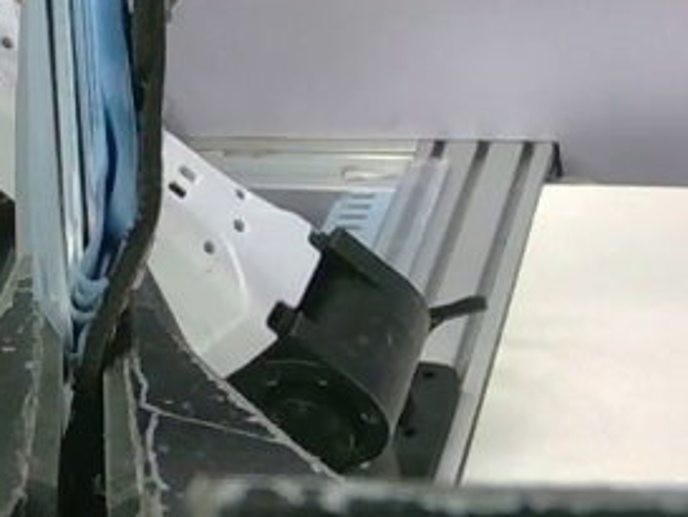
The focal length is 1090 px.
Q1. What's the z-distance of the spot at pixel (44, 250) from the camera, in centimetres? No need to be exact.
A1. Maybe 12 cm.

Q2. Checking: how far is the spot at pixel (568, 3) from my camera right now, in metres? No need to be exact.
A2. Depth: 0.69 m.

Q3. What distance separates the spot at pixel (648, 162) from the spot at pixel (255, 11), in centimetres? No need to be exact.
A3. 27 cm or so.

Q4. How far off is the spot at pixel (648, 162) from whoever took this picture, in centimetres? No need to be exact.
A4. 74 cm.

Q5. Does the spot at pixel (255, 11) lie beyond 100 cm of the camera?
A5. No

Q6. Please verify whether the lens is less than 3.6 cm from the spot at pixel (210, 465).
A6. No

